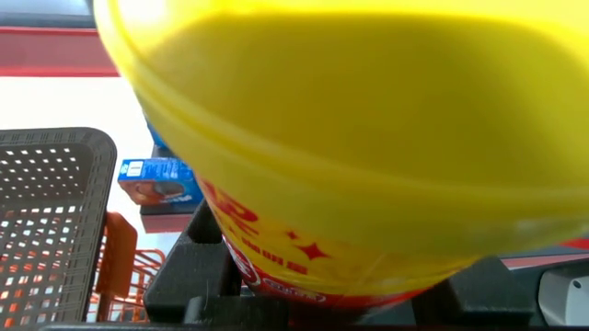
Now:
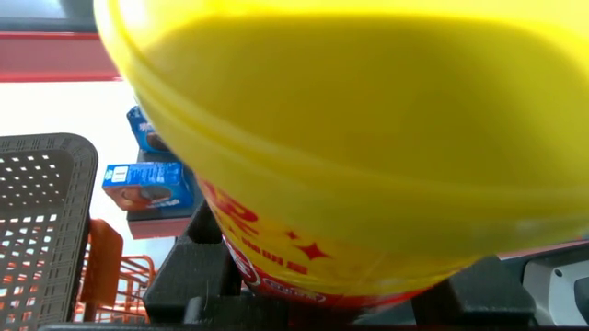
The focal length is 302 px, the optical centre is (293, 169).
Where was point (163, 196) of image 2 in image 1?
[176, 191]
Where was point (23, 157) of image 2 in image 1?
[46, 150]
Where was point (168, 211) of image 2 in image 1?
[181, 206]
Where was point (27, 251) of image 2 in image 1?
[46, 241]
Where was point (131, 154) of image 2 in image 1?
[145, 149]
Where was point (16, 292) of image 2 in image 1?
[35, 280]
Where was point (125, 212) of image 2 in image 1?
[139, 206]
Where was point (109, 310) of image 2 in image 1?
[121, 301]
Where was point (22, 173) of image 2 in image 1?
[44, 165]
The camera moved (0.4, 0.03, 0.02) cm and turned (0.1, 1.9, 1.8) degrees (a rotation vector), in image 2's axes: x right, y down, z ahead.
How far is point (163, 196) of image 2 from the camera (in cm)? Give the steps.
In image 1: (176, 191)
Lens distortion: small
With the camera's turn undone = (176, 191) rotated by (-0.1, -1.9, -1.8) degrees = (165, 196)
Shift in x = 165 − 163 = 2 px, too small to triangulate
Depth by eye ≈ 49.5 cm
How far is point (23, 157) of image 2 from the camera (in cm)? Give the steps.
In image 1: (46, 150)
Lens distortion: small
With the camera's turn undone = (46, 150) rotated by (-0.1, -1.9, -1.8) degrees = (28, 158)
Shift in x = 28 − 23 = 5 px, too small to triangulate
Depth by eye ≈ 23.0 cm
